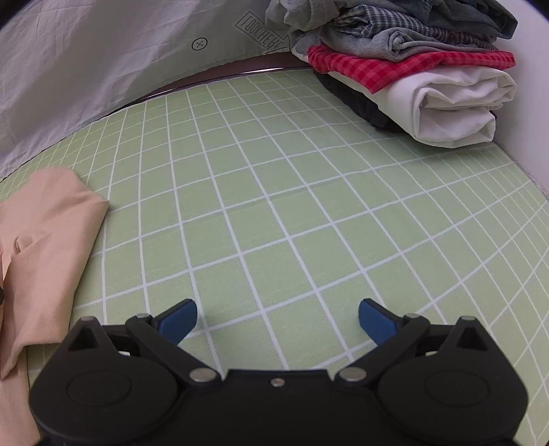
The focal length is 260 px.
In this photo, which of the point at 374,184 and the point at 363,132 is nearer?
the point at 374,184

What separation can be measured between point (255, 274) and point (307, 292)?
37 mm

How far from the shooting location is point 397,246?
0.188 meters

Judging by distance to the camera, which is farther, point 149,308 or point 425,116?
point 425,116

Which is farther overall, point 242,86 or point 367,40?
point 242,86

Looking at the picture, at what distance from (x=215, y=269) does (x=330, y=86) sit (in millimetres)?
346

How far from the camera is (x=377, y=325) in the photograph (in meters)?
0.106

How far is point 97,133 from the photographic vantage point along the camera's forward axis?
0.313m

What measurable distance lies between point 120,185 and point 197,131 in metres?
0.117

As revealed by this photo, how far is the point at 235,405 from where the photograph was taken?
0.150 ft

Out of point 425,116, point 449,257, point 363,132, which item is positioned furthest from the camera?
point 363,132

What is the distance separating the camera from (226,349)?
143 millimetres

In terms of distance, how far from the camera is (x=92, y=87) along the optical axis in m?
0.303

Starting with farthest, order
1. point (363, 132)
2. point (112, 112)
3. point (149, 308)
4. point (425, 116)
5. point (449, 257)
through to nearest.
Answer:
point (112, 112) > point (363, 132) > point (425, 116) > point (449, 257) > point (149, 308)

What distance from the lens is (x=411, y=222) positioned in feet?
0.664

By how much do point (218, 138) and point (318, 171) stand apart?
0.126 m

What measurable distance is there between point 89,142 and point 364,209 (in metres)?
0.403

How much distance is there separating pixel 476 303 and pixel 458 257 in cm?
4.4

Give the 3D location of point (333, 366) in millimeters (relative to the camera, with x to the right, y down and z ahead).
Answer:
(31, 77, 137)

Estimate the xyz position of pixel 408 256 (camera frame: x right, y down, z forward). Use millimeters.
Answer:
(100, 14, 182)

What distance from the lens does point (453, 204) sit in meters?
0.216

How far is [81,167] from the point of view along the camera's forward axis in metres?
0.260

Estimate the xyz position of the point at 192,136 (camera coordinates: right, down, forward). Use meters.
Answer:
(-0.107, -0.123, 0.279)
